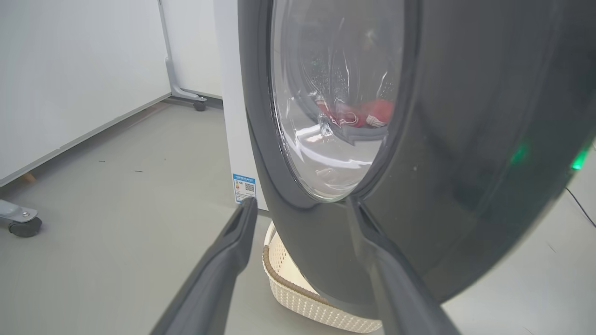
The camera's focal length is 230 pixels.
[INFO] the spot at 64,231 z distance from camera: 49.3cm
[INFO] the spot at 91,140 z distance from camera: 72.8cm
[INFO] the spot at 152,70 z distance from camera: 85.2cm
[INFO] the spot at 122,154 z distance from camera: 69.8cm
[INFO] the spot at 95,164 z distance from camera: 65.0cm
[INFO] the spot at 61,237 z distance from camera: 48.0cm
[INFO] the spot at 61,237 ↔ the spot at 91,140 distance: 39.0cm
